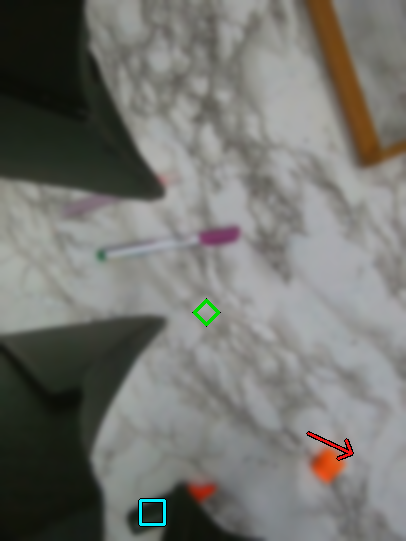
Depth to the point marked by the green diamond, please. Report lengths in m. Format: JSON {"result_m": 0.345}
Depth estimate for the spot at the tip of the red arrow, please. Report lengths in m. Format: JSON {"result_m": 0.385}
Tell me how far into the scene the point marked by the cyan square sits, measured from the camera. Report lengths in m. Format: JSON {"result_m": 0.349}
